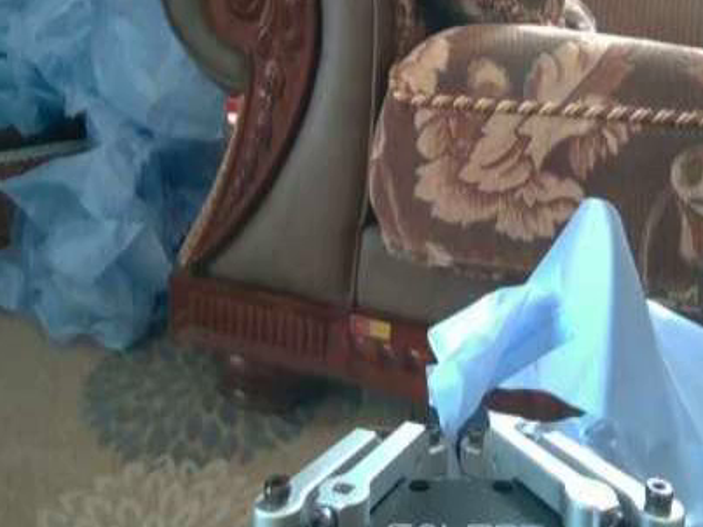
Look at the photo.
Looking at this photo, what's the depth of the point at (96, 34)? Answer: 107.9 cm
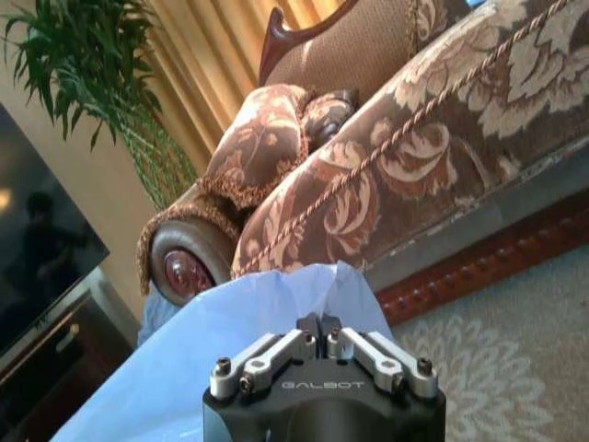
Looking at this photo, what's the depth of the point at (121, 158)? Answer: 207.9 cm
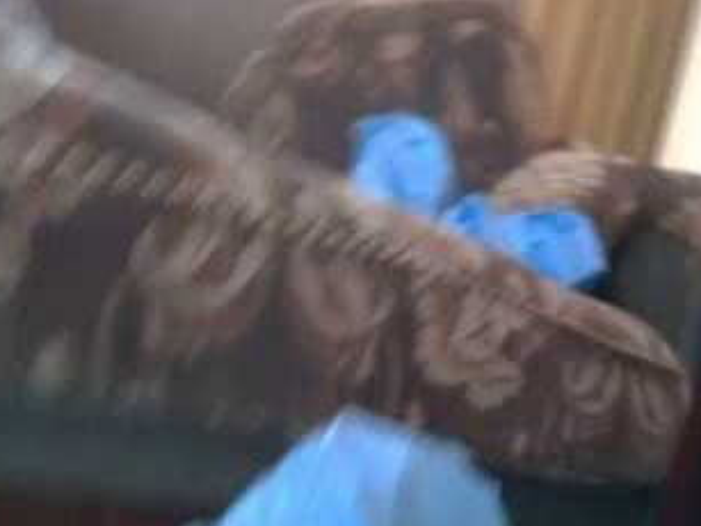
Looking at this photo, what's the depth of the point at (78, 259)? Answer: 71.7 cm
